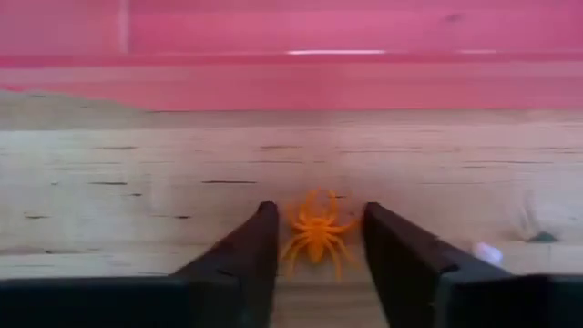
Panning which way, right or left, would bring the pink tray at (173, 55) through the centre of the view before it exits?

left

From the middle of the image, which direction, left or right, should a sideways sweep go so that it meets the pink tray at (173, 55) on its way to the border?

left

